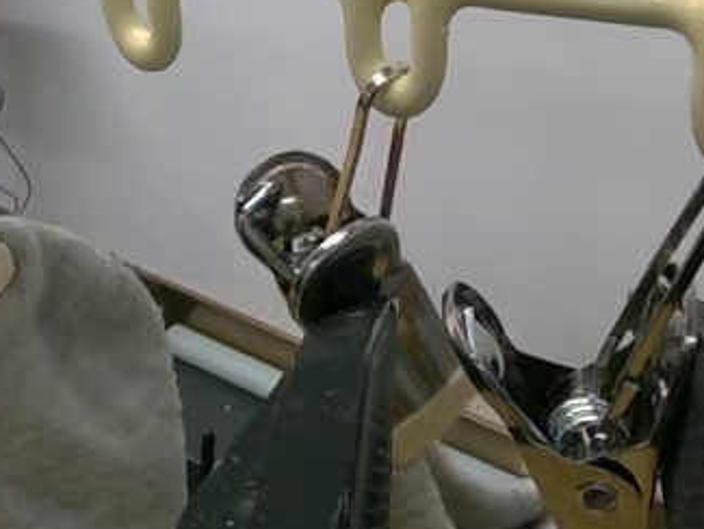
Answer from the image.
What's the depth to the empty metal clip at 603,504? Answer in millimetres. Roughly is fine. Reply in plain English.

Estimated at 91 mm.

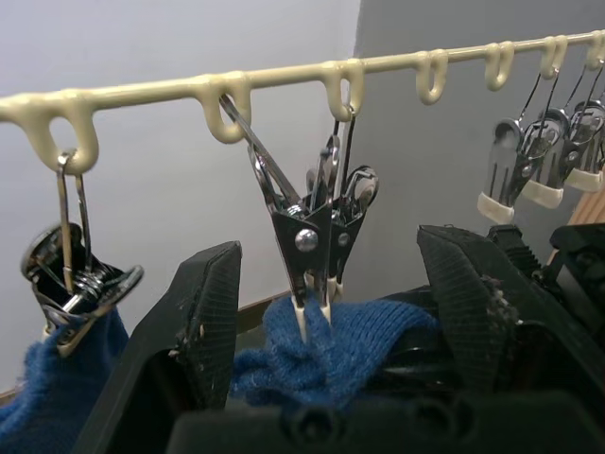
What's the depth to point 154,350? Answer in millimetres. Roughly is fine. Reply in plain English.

Estimated at 64 mm.

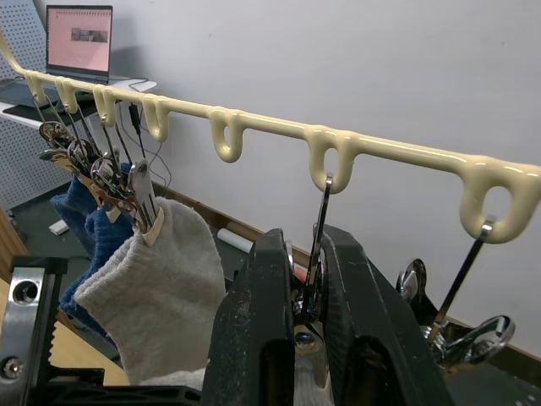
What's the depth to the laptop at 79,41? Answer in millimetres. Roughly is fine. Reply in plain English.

Estimated at 1103 mm.

